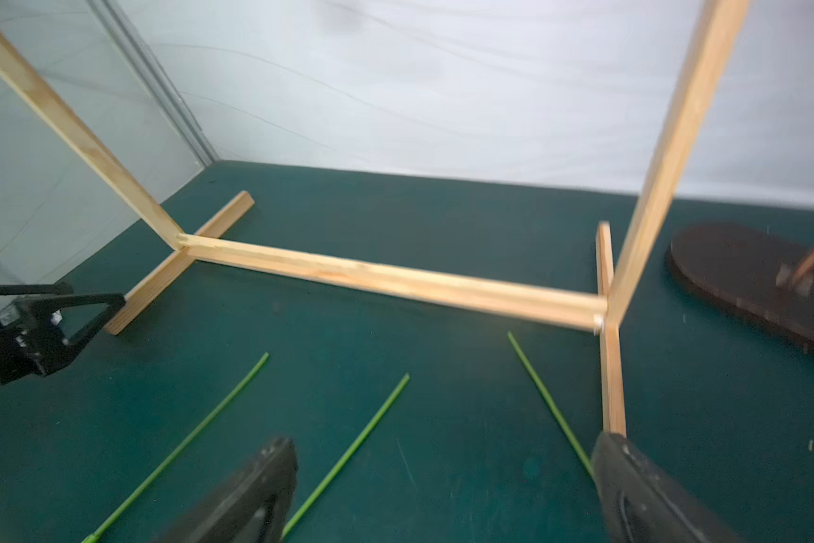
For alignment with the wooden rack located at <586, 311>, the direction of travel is right.
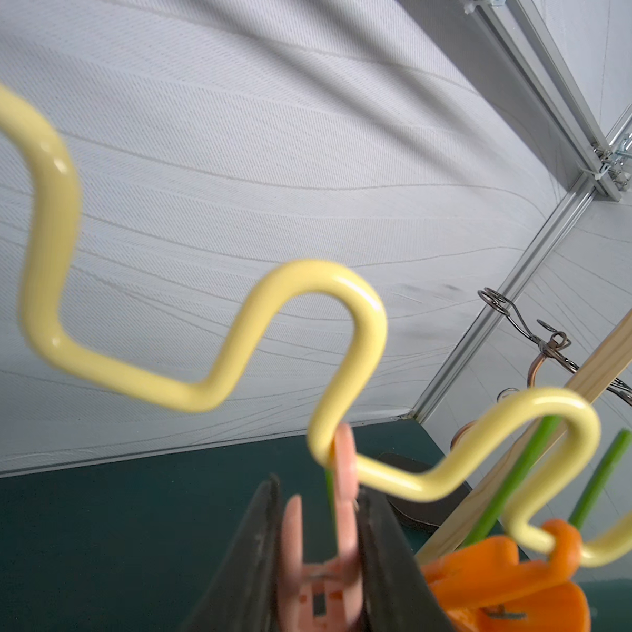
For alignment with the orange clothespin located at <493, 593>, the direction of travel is right.
